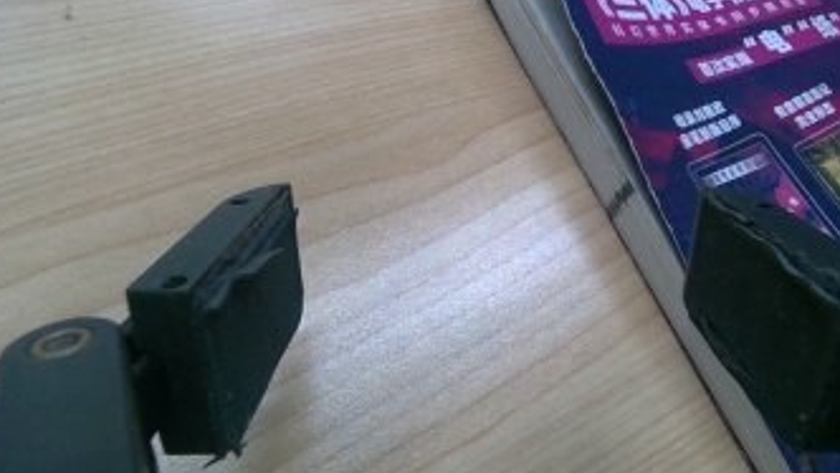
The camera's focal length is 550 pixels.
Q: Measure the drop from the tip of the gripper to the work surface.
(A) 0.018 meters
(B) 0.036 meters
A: (B)
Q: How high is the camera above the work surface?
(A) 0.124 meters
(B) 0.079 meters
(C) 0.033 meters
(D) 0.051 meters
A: (A)
